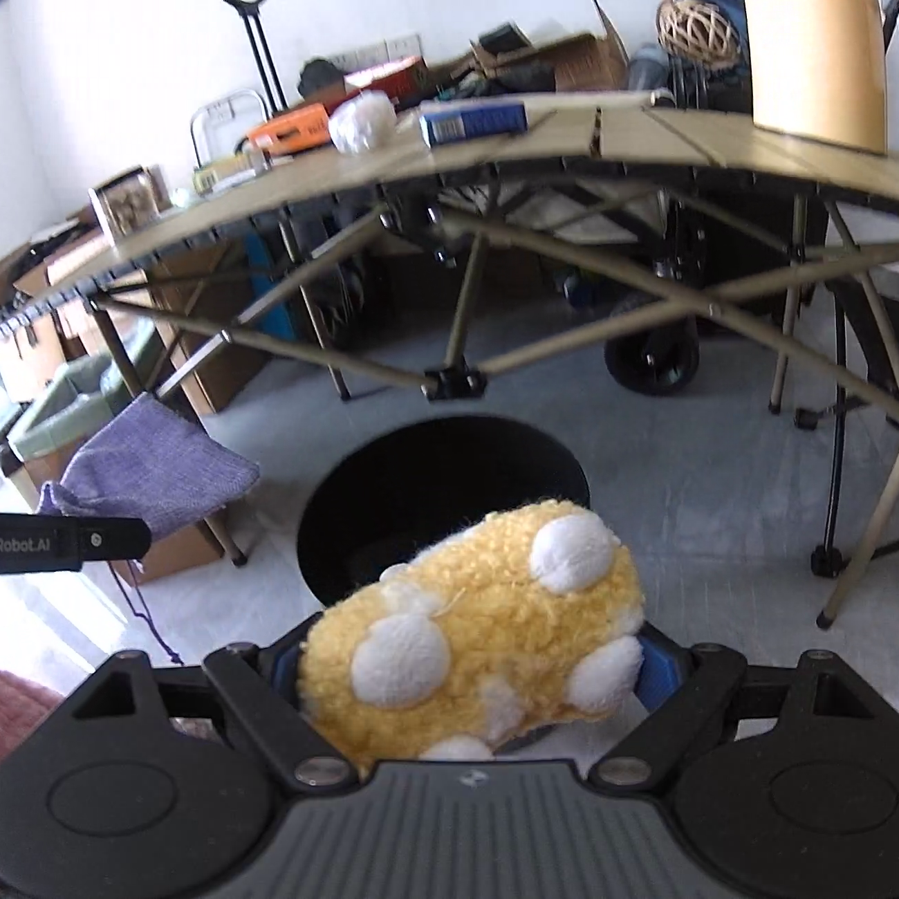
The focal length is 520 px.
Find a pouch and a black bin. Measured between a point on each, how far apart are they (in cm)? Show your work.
Pouch: at (156, 474), depth ≈ 24.7 cm
Black bin: at (433, 483), depth ≈ 48.9 cm
Gap in the image plane ≈ 13.8 cm
Depth gap = 48.9 − 24.7 = 24.2 cm
Straight-line distance = √(gap in the image plane² + depth gap²) = √(13.8² + 24.2²) = 27.9 cm
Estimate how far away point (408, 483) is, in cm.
47.6
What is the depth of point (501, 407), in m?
0.913
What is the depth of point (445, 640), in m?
0.096
